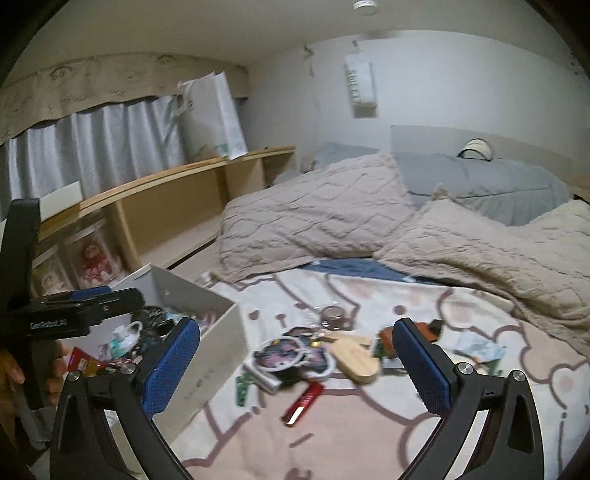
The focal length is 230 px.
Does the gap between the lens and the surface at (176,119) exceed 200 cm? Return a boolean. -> False
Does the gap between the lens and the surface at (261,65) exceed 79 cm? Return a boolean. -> True
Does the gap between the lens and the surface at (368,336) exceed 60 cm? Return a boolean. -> False
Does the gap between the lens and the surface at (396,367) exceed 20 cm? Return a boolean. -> True
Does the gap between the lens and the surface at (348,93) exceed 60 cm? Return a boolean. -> True
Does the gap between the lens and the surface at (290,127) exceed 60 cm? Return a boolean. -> True
